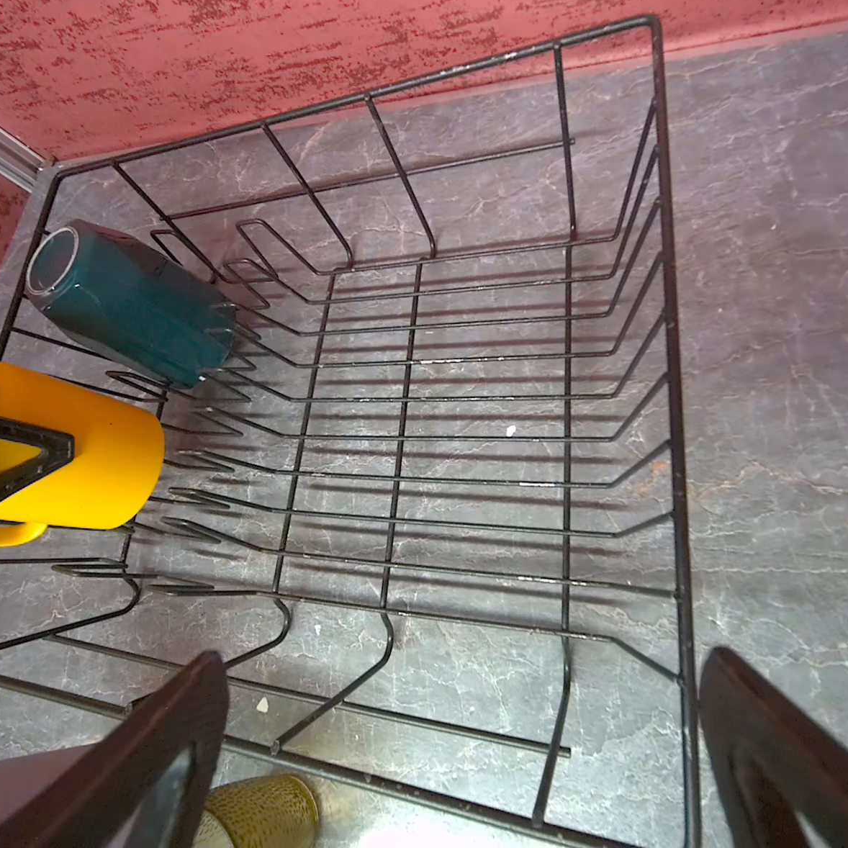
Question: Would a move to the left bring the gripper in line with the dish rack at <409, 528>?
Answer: Yes.

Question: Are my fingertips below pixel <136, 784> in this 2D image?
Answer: No.

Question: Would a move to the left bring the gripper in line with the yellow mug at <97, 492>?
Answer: Yes.

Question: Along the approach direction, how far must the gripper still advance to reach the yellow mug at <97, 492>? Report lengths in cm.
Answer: Around 17.4 cm.

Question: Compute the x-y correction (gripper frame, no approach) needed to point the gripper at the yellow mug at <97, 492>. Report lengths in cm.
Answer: 21.8 cm to the left / 8.5 cm down.

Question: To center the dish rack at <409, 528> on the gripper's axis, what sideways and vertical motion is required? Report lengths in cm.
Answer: 3.4 cm to the left / 12.9 cm down.

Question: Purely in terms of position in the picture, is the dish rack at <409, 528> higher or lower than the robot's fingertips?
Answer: Higher.

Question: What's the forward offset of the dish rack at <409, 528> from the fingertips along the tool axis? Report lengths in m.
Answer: Around 0.198 m.

